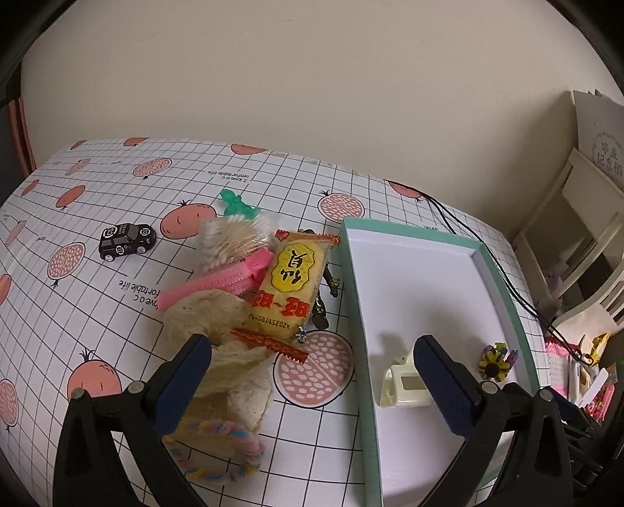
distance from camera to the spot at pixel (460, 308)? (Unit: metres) 0.242 metres.
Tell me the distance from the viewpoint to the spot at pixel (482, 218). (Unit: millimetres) 442 millimetres.
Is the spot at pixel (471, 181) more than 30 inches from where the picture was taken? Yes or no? No.
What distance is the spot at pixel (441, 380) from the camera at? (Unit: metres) 0.078 metres.
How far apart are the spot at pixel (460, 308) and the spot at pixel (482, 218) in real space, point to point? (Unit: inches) 13.3 inches.
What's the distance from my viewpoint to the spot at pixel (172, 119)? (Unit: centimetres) 38.8 centimetres.
